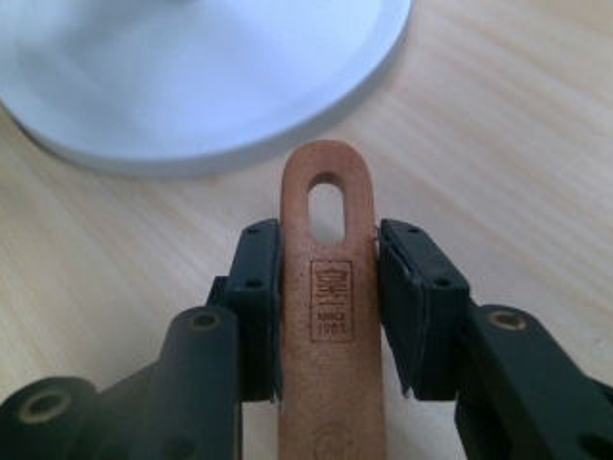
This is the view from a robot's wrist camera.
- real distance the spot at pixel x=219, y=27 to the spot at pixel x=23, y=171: 0.106 m
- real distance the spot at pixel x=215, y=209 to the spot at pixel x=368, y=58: 0.088 m
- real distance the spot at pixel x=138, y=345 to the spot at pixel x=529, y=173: 0.152 m
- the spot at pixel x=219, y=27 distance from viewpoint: 0.186 m
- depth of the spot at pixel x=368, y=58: 0.172 m
